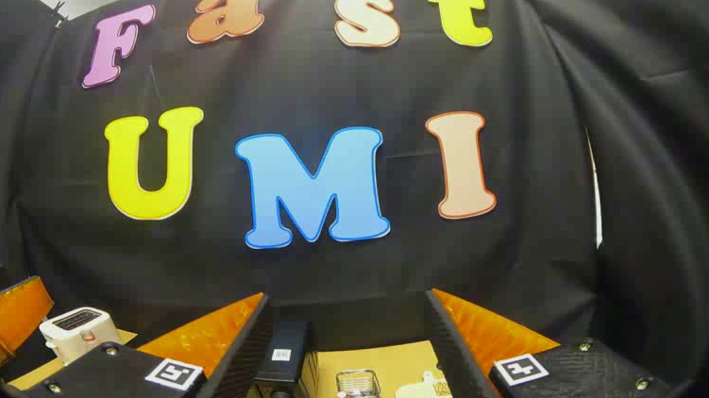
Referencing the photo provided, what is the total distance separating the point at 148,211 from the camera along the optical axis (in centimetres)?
64.7

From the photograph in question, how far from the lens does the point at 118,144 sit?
63.1 centimetres

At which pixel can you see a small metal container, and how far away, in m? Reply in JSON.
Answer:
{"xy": [360, 393], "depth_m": 0.464}

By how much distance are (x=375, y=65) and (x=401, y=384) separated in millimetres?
873

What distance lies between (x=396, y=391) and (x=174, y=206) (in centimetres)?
70.2

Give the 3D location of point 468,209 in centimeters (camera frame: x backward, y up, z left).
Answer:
(-73.2, -3.6, -29.1)

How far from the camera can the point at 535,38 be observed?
712 millimetres

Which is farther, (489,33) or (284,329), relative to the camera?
(489,33)

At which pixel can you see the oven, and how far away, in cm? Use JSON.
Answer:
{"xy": [282, 385], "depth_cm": 36.0}

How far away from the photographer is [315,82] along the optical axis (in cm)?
69.8

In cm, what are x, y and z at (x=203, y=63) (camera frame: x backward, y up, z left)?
(-66.4, 40.7, 40.9)

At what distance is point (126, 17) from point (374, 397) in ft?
4.459

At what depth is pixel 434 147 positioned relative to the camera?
0.725 meters

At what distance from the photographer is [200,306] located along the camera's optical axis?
67.0cm

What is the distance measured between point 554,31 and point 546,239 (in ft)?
2.431

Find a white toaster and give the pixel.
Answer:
[78,333]

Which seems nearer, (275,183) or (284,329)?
(284,329)

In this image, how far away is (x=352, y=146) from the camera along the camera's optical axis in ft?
2.323

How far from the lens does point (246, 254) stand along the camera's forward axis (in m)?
0.684
